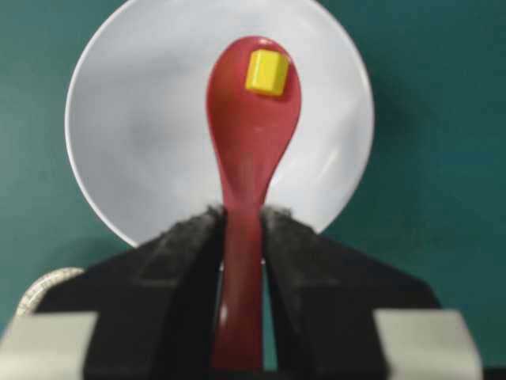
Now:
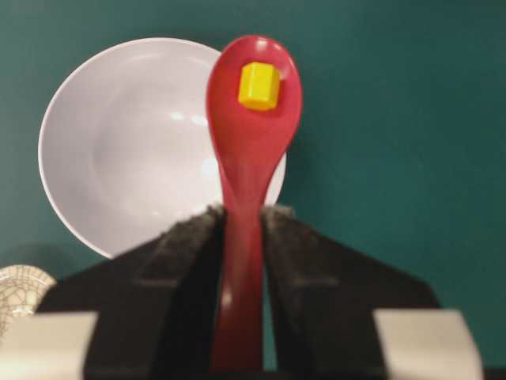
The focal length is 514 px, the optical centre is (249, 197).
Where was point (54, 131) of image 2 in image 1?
[80, 106]
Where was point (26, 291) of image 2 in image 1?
hidden
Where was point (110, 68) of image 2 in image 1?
[140, 22]
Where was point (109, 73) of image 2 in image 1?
[140, 28]
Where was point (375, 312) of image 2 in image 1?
on the gripper
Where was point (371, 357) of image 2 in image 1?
on the gripper
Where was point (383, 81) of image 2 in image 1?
out of view
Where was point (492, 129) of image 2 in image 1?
out of view
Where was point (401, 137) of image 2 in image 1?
out of view
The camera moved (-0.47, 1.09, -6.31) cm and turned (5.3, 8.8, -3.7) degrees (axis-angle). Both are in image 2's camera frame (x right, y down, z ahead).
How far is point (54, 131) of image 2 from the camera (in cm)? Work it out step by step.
In image 1: (80, 106)
Lens distortion: small
Without the rotation = (80, 106) rotated by (-5.3, -8.8, 3.7) degrees = (-5, 136)
Parallax in x = -5 - 54 = -59 px
Pixels from centre = -5 - 249 = -254 px
Depth = (focal length * move right - pixels from centre * move ahead) / parallax = (514 * (-0.47) - (-254) * (-6.31)) / (-59) = (-241.58 - 1602.74) / (-59) = -1844.32 / (-59) = 31.3 cm
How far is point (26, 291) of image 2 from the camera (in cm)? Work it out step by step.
In image 1: hidden, so can't triangulate
Estimated depth ≈ 32.7 cm
